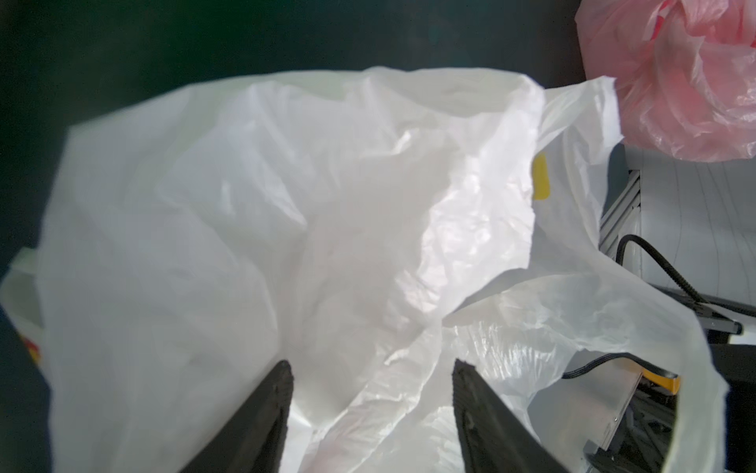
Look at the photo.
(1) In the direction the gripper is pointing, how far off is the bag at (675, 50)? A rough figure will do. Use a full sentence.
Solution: The approach depth from the fingertips to the bag at (675, 50) is about 0.21 metres.
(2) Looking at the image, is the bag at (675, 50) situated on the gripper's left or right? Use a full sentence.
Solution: With respect to the fingers, the bag at (675, 50) is located on the right.
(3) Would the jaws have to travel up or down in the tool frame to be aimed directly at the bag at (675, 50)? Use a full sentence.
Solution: For pointing at the bag at (675, 50), the required vertical shift in the gripper's own frame is up.
